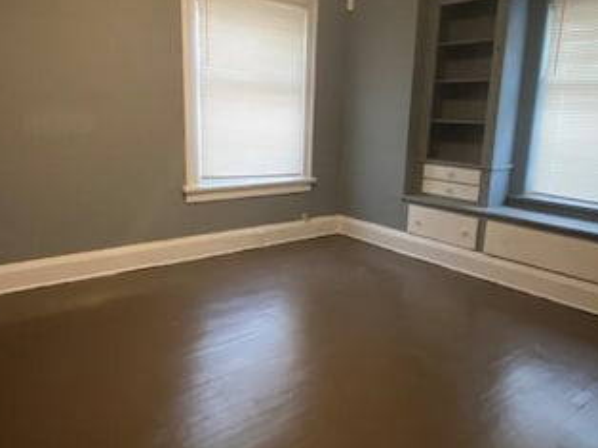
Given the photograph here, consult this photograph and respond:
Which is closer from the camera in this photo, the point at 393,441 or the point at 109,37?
the point at 393,441

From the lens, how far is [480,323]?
10.1 feet

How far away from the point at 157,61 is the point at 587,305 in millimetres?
3320

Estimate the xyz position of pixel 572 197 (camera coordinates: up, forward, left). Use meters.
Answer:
(0.20, 3.67, -1.97)

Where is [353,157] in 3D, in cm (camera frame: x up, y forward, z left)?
(64, 482, -52)

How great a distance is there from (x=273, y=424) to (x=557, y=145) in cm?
292

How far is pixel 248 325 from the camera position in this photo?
9.62 feet

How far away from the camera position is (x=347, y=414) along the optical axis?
2.13 meters

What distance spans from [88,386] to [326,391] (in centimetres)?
104

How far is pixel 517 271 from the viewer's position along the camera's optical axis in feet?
12.0

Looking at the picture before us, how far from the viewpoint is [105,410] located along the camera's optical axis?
209 cm

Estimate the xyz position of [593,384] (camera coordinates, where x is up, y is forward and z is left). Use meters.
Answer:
(-0.75, 2.43, -1.39)

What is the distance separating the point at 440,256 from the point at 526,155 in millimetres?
1021

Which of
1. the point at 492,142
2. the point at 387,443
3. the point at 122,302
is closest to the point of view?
the point at 387,443

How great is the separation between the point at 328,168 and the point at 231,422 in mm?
3135

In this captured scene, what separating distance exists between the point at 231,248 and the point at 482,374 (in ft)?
7.82

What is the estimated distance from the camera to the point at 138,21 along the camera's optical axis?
3.45 metres

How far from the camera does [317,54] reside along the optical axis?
14.6 ft

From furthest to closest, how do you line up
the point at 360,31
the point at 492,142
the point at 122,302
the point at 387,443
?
the point at 360,31, the point at 492,142, the point at 122,302, the point at 387,443

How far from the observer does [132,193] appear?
3.69 meters

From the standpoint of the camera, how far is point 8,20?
3002 mm

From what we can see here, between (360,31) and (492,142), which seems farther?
(360,31)

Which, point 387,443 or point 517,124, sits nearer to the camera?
point 387,443
